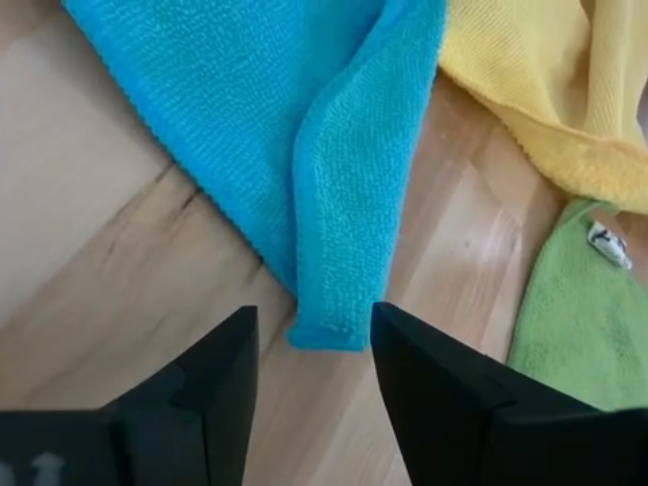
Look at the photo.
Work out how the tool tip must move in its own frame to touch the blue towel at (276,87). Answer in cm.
0.9 cm to the left; 5.6 cm up; 4.4 cm forward.
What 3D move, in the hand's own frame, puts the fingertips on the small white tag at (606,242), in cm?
16.7 cm to the right; 2.1 cm down; 12.1 cm forward.
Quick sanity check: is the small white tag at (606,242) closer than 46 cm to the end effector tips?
Yes.
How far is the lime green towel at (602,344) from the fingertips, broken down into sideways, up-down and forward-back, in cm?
15.7 cm to the right; 6.6 cm down; 9.4 cm forward.
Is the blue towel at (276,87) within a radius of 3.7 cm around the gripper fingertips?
No.
